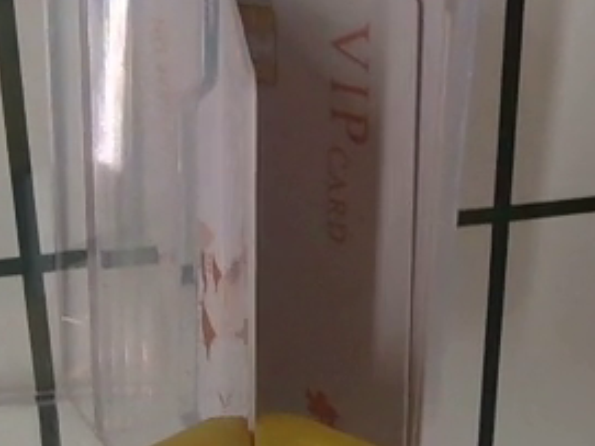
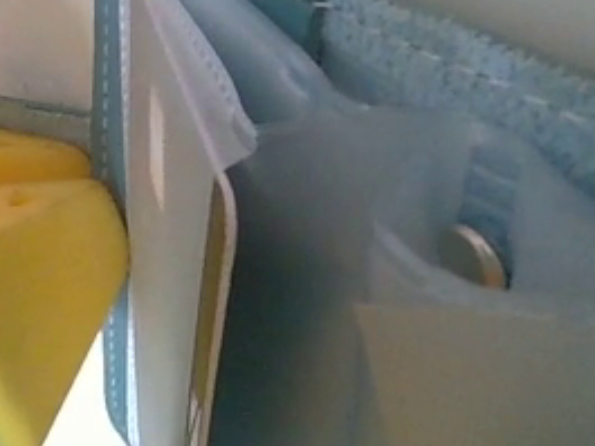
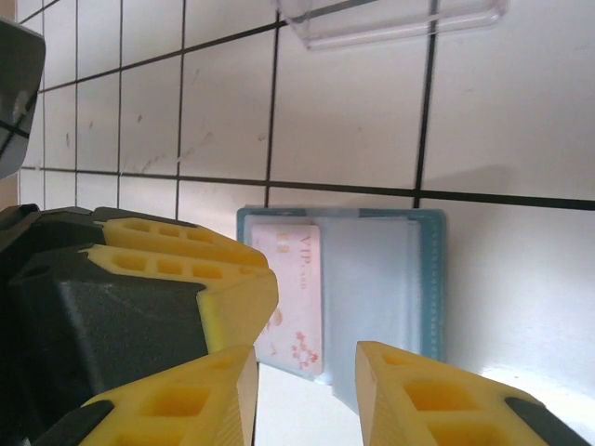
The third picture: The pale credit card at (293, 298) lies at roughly 22.3 centimetres from the camera.
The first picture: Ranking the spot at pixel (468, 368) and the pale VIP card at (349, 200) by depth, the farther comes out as the spot at pixel (468, 368).
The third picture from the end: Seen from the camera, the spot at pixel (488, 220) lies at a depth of 19.3 centimetres.
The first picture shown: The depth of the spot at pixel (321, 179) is 10.1 centimetres.
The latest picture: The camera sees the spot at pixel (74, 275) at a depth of 9.6 centimetres.
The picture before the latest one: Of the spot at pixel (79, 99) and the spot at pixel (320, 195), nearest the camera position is the spot at pixel (320, 195).
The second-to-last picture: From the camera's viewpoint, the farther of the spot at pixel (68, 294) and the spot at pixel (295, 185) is the spot at pixel (68, 294).
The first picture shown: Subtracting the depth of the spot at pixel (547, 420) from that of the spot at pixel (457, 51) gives -5.0 centimetres.
